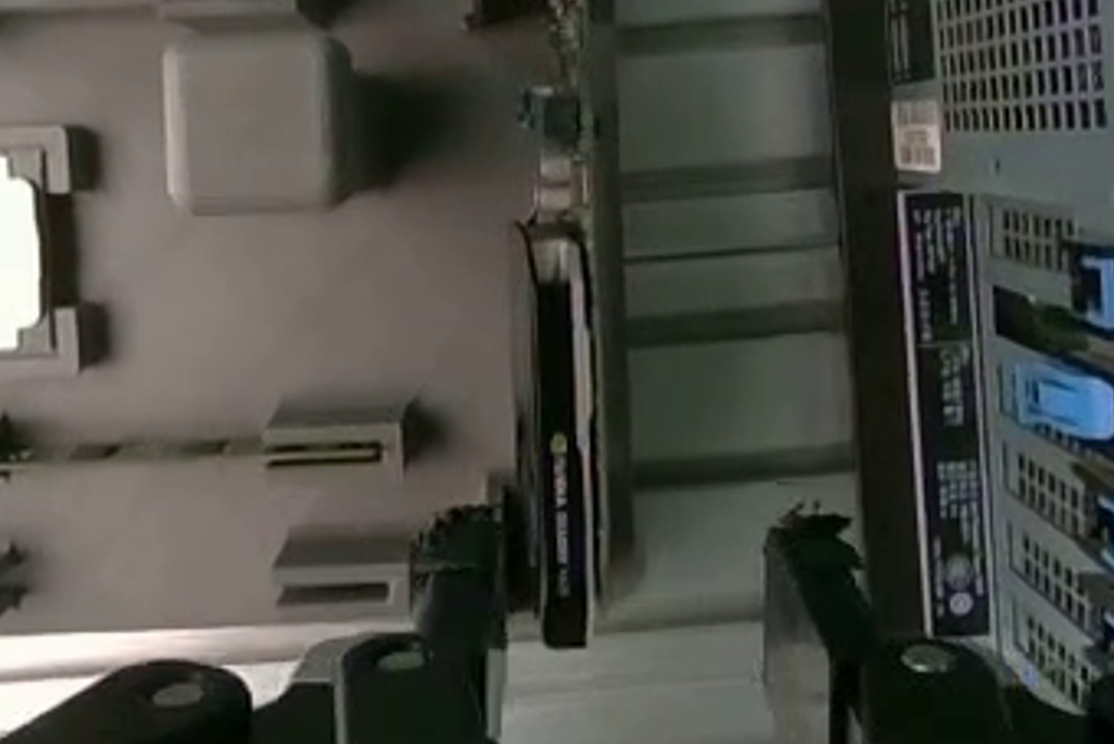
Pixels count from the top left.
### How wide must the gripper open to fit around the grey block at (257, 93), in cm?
3.0

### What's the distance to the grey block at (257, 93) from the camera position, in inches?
8.1

